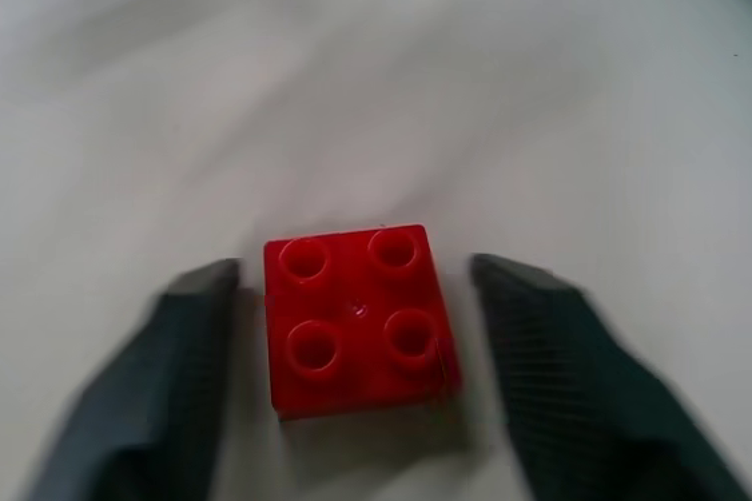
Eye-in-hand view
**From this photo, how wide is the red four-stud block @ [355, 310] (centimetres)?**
3.1 cm

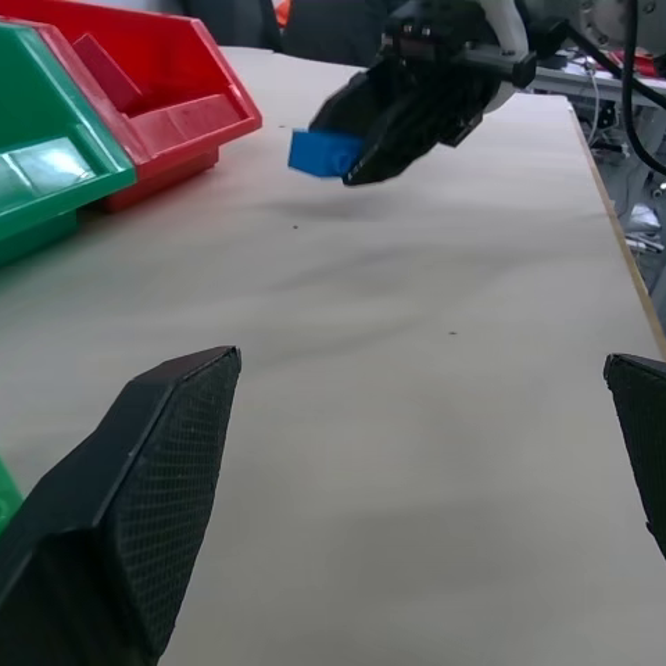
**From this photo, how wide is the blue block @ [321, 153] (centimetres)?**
2.2 cm

